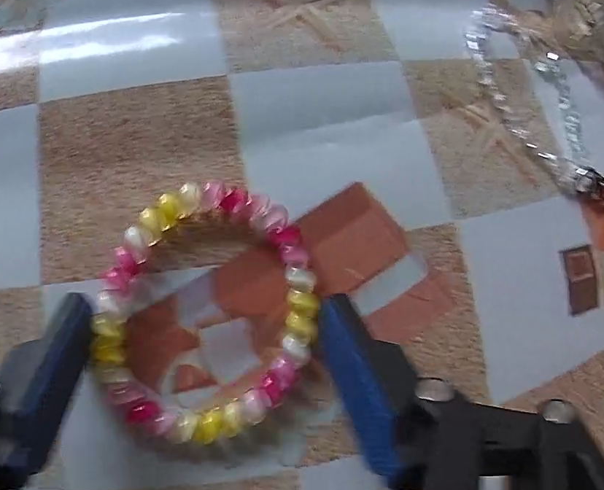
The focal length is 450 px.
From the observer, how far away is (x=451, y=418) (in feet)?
0.251

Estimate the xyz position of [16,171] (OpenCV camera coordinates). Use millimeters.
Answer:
(-91, -22, 122)

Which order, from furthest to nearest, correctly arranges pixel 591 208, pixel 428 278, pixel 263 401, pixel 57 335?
1. pixel 591 208
2. pixel 428 278
3. pixel 263 401
4. pixel 57 335

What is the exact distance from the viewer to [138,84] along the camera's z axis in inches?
5.38

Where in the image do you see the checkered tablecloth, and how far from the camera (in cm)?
[128,36], 14.0 cm

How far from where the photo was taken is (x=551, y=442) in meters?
0.071

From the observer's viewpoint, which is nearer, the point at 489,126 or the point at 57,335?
the point at 57,335

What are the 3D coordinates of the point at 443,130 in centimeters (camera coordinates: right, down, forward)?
(5.3, -3.9, 15.4)

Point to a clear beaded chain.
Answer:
(515, 94)

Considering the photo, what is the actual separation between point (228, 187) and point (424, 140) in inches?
2.79

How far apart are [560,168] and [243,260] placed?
0.132 metres

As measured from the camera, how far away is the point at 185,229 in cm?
12.9

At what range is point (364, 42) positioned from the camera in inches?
6.18

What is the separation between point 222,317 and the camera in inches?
4.96

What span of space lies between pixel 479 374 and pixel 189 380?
0.300ft

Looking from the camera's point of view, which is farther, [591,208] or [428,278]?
[591,208]

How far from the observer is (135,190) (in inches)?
5.08

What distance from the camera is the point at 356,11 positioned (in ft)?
0.525

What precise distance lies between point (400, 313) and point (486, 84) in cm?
9.8
